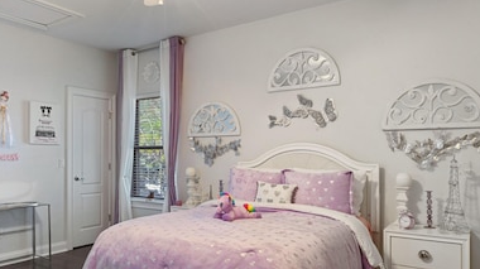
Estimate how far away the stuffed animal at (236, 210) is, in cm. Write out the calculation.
Edges: (217, 204), (261, 217)
Real span ≈ 35.6 cm
Apparent span = √((261 - 217)² + (217 - 204)²) = 46 px
Focal length ≈ 390 px
Depth = focal length × real span / apparent span = 390 × 35.6 / 46 = 301.8 cm
